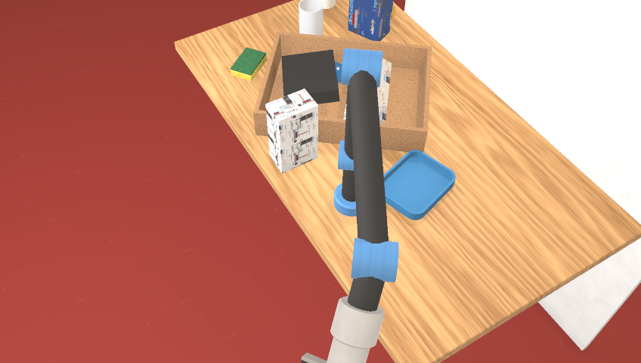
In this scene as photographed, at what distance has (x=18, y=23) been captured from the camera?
3068 millimetres

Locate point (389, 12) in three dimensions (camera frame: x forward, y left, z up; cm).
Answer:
(167.2, -18.6, 45.4)

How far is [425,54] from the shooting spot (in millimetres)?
1594

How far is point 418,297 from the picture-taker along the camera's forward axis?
4.011 feet

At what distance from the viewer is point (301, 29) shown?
5.550 feet

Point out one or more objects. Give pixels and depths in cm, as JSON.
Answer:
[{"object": "box", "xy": [311, 76], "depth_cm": 150.0}, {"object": "tray", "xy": [416, 184], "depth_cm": 139.6}]

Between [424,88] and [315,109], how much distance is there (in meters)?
0.345

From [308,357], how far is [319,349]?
1121mm

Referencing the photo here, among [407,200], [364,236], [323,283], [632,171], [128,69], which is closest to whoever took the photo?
[364,236]

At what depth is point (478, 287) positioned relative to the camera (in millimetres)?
1238

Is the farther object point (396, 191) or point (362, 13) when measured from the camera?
point (362, 13)

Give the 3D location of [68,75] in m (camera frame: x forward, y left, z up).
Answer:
(2.836, 1.149, 0.484)

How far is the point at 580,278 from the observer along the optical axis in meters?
1.892

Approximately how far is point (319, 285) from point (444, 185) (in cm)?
90.2

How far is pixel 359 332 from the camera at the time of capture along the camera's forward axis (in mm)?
882

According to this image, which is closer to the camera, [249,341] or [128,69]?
[249,341]

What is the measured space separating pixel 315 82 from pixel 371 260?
2.315ft

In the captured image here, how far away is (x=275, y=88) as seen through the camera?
1585mm
